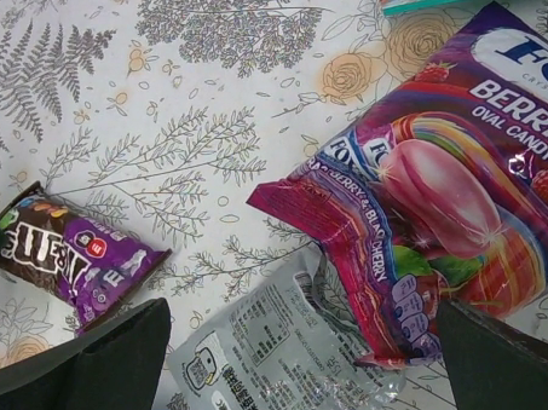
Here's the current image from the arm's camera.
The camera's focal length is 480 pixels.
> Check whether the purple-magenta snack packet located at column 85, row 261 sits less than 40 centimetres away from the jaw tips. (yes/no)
Yes
